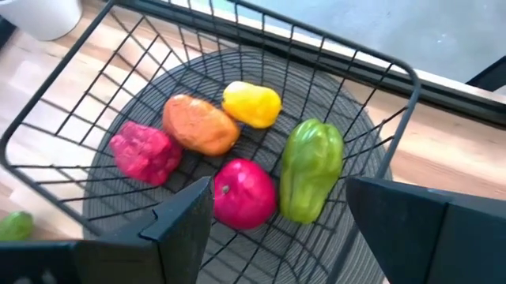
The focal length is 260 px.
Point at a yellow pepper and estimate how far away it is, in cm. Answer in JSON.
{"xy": [252, 104], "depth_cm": 28.0}
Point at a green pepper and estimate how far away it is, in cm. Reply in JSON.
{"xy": [311, 170], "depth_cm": 23.8}
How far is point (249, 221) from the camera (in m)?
0.245
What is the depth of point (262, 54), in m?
0.327
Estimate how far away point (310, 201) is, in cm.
24.2
